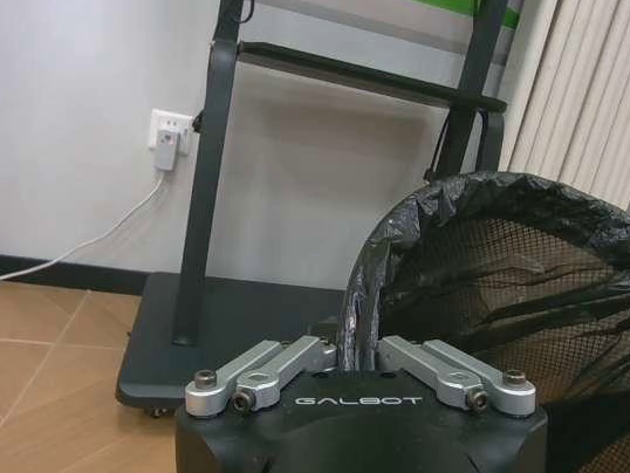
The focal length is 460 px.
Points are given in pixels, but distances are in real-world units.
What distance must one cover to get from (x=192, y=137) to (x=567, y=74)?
81.4 cm

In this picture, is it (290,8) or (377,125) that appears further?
(377,125)

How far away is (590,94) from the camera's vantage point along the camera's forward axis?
0.983 metres

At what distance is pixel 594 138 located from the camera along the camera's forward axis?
1.013 meters

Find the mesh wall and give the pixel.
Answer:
(553,313)

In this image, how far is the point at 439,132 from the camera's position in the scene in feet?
3.624

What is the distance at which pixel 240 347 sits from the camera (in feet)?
2.658

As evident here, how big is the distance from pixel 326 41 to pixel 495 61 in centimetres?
40.9

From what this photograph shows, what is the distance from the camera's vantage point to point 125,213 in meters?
1.037

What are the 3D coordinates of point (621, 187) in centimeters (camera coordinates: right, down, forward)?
(71.8, -11.4, 106.0)

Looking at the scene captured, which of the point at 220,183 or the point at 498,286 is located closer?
the point at 498,286

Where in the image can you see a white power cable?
(86,244)

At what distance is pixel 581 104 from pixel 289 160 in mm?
657

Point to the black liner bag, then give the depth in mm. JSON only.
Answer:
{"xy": [436, 201], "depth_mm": 224}

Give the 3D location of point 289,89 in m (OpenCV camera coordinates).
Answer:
(-0.056, -0.326, 1.013)

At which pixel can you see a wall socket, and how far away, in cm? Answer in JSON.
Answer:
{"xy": [169, 131], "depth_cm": 97.7}

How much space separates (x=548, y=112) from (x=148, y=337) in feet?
3.017

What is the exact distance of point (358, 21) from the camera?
0.993 meters

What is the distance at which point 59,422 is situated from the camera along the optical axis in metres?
0.683

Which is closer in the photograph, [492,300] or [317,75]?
[492,300]

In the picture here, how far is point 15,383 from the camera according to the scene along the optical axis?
73.7 centimetres
